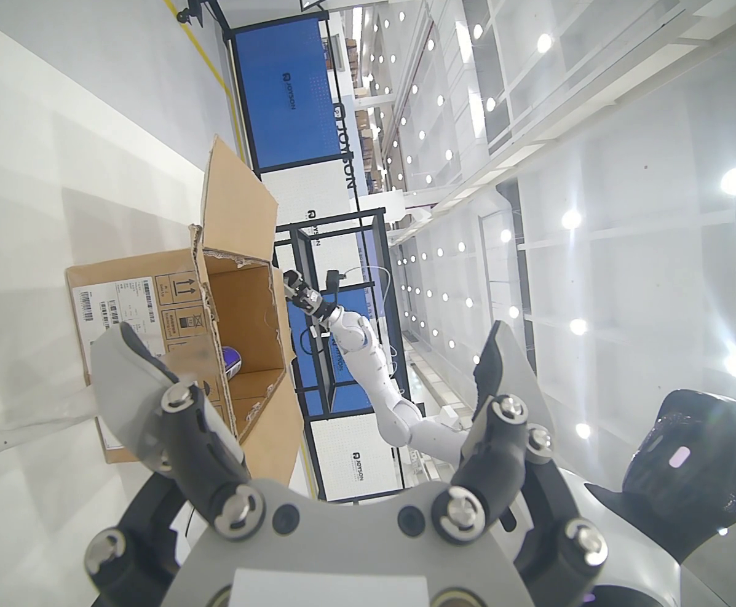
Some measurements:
1. From the spot at column 636, row 207, how far is the spot at column 552, row 301?
A: 0.98m B: 1.64m C: 0.59m D: 2.73m
B
2. how about the spot at column 537, row 140, is it farther than 5.8m from the camera
A: Yes B: No
B
3. Depth of the spot at column 653, row 386 from the viewer?
A: 2.54m B: 3.67m
B
4. depth of the spot at column 328, row 441
A: 3.22m B: 5.10m C: 2.03m
A
5. From the camera's point of view, which is nearer: the spot at column 130, row 48 or the spot at column 387, row 105?
A: the spot at column 130, row 48 B: the spot at column 387, row 105
A
